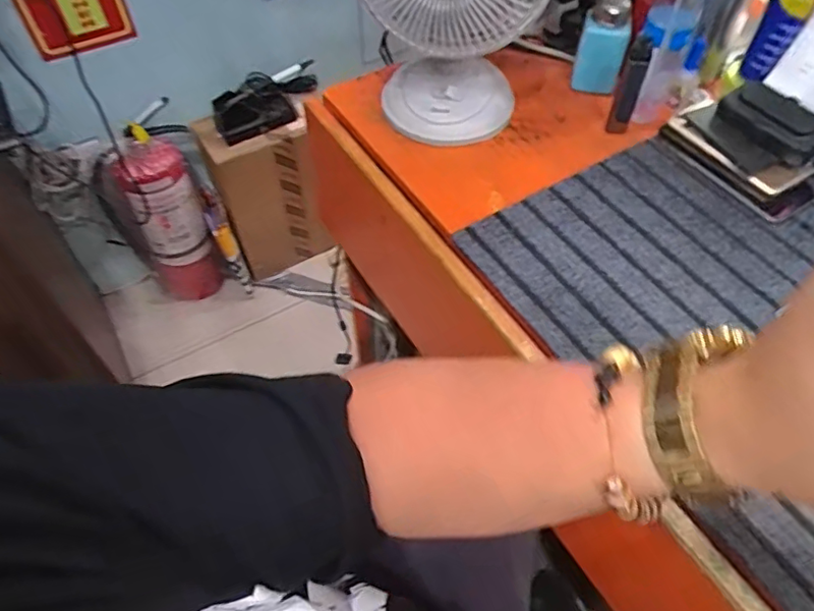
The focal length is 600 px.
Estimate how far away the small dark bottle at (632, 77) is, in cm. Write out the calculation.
Endpoints: (645, 35), (613, 133)
Real span ≈ 11.0 cm
Apparent span = √((645 − 613)² + (133 − 35)²) = 103 px
Depth = focal length × real span ÷ apparent span = 600 × 11.0 ÷ 103 = 64.1 cm
